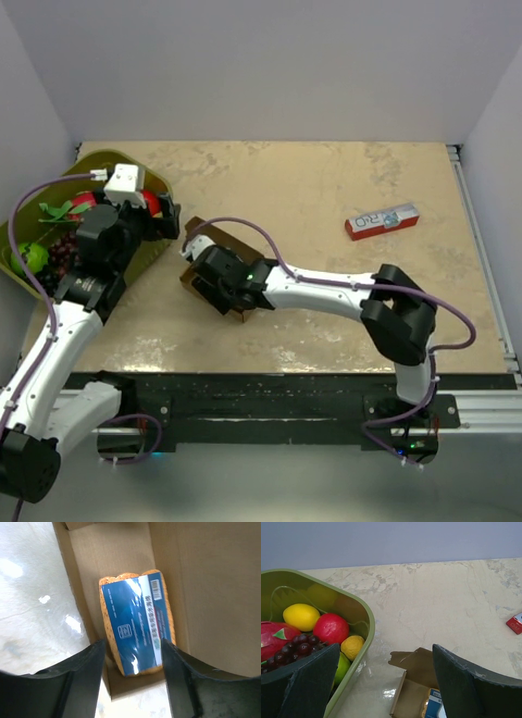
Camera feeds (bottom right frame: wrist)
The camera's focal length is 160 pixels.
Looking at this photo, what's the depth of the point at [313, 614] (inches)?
15.0 in.

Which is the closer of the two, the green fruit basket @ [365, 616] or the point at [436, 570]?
The green fruit basket @ [365, 616].

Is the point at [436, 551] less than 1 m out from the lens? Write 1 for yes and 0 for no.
1

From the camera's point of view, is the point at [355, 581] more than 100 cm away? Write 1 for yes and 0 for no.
0

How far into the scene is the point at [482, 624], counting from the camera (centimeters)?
49.8 cm.

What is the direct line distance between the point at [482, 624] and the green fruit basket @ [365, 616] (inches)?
15.3 in.

